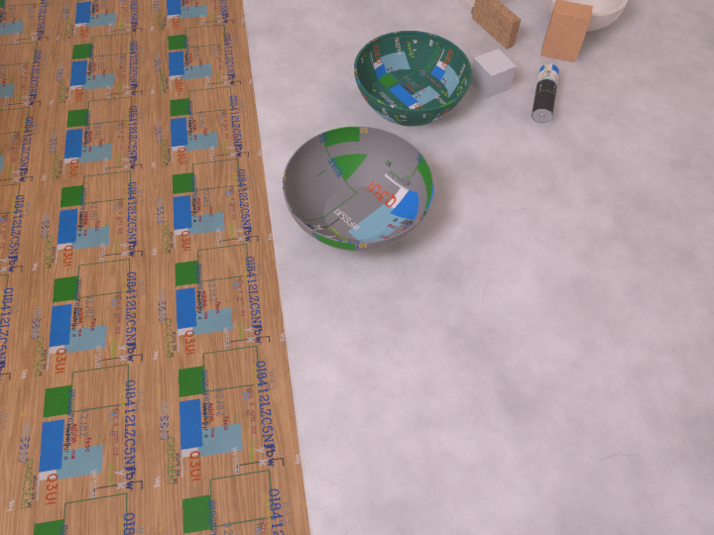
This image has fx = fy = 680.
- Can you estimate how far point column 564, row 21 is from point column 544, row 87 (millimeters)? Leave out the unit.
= 80
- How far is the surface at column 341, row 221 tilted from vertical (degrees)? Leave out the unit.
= 90
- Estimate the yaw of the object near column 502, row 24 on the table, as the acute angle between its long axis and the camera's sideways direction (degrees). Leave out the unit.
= 58
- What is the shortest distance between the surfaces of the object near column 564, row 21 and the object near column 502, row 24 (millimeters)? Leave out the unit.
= 31
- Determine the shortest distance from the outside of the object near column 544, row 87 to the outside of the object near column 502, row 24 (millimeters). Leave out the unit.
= 53
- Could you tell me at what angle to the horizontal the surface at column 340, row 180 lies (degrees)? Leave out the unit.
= 33
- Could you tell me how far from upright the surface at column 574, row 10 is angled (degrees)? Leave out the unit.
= 88
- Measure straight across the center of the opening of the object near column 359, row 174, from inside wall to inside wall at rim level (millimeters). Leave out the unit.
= 132
